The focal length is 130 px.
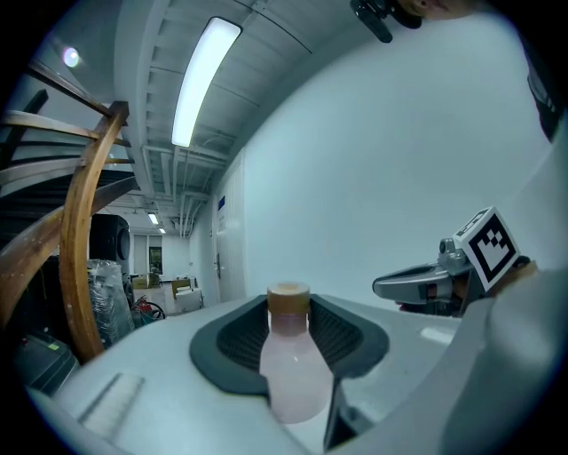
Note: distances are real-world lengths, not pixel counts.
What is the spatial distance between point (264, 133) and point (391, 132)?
33.75 inches

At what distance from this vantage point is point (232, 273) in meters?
1.219

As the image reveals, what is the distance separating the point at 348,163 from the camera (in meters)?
0.436

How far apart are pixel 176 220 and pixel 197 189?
167.3 centimetres

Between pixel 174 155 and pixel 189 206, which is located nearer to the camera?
pixel 174 155

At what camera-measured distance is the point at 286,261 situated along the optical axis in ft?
2.172

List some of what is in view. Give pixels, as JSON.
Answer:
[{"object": "container", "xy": [293, 373]}]

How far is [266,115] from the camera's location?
0.873 meters

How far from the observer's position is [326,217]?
1.664 ft

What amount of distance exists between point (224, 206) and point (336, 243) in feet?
4.464

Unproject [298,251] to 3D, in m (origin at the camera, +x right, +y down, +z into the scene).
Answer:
(0.058, 0.100, 0.605)

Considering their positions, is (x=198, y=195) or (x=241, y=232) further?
(x=198, y=195)

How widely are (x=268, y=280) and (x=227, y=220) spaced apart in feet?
2.833

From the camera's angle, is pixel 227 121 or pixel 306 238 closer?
pixel 306 238

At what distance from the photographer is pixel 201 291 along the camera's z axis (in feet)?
9.455

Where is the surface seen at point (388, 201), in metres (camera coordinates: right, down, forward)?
(0.309, -0.087, 0.343)

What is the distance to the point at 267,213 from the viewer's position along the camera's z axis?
0.796 metres

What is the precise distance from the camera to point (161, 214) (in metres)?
2.682
